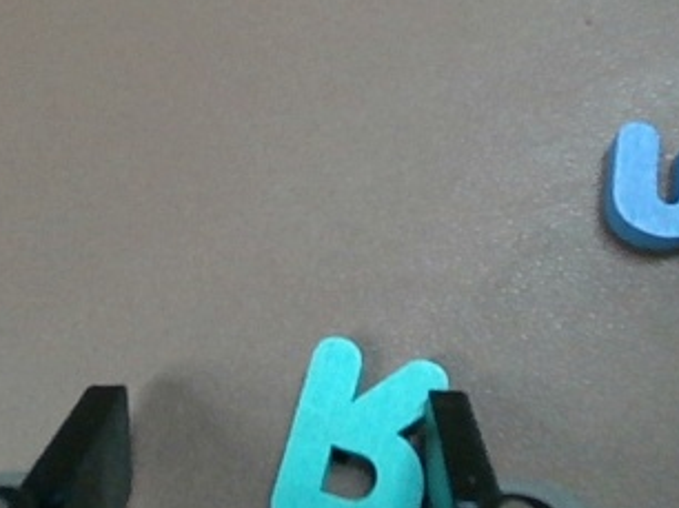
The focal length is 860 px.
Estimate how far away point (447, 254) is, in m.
0.172
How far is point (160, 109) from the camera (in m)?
0.190
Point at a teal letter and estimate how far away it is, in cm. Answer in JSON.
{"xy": [367, 424], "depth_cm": 15.4}
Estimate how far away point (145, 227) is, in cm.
17.8
